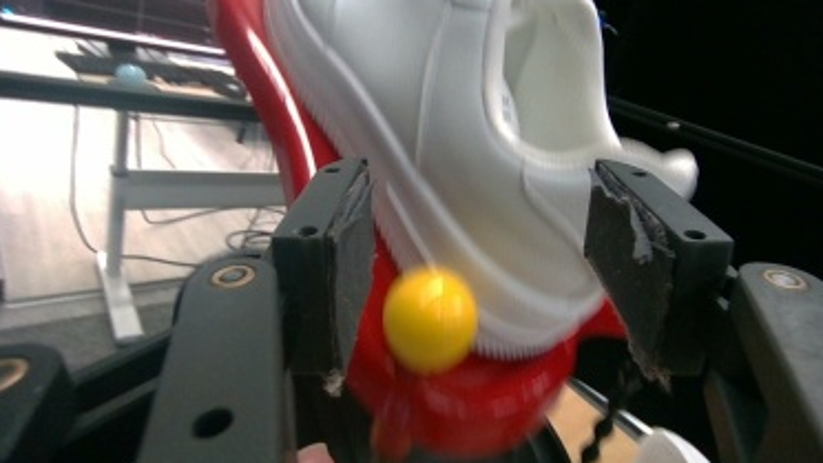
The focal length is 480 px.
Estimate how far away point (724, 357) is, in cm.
7.7
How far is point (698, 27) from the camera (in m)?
1.218
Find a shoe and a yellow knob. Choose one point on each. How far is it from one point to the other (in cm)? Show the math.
Shoe: at (467, 109), depth ≈ 17.5 cm
Yellow knob: at (428, 317), depth ≈ 15.5 cm
Offset across the image ≈ 7.2 cm
Depth offset = 17.5 - 15.5 = 2.0 cm
Straight-line distance = √(offset across the image² + depth offset²) = √(7.2² + 2.0²) = 7.5 cm
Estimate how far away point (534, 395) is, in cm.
18.1
